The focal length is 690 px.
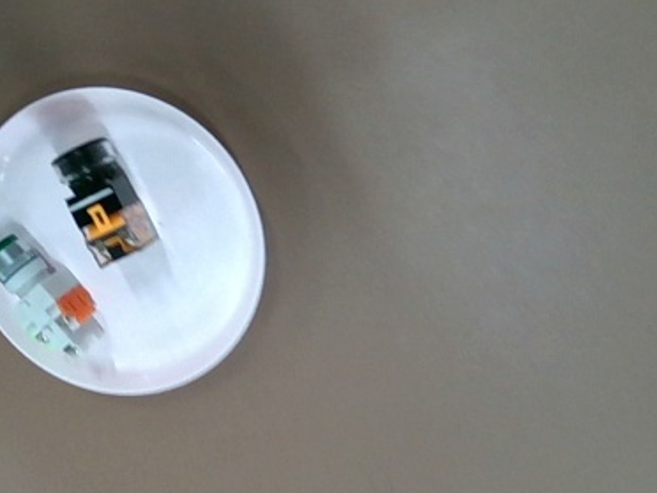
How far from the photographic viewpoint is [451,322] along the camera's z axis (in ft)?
1.321

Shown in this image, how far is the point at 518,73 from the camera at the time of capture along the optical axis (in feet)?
1.214

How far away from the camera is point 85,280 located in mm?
393

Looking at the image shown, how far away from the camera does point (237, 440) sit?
42.7cm

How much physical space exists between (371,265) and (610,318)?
13.4 cm

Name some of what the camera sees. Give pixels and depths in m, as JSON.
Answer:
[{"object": "small pink plate", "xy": [200, 336], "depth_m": 0.404}, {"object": "orange switch", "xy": [101, 207], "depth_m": 0.356}]

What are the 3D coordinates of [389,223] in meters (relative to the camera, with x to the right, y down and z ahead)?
(0.033, -0.012, 0.391)

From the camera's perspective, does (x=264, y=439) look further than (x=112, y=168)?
Yes

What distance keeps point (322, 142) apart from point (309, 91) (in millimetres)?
28

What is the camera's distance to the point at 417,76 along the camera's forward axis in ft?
1.220

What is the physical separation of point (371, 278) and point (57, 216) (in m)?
0.185

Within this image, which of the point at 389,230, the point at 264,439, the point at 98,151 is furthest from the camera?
the point at 264,439

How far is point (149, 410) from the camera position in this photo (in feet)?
1.395

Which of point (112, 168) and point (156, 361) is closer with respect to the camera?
point (112, 168)

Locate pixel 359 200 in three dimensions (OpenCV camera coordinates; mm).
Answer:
(16, -25, 389)

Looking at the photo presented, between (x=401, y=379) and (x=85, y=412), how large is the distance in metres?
0.204

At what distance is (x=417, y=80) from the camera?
37.2cm

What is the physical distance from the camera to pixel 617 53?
36.6 cm
